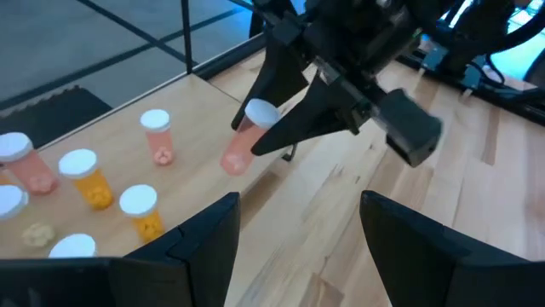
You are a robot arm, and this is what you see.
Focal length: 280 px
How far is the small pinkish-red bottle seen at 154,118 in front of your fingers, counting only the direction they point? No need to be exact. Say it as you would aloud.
One hundred sixty-seven millimetres.

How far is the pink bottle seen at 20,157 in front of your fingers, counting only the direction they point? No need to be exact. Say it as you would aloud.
One hundred fifteen millimetres.

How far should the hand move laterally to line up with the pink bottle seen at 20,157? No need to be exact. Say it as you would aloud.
Two hundred twenty-two millimetres left.

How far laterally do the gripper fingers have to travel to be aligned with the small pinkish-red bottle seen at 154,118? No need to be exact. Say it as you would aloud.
One hundred twenty-eight millimetres left.

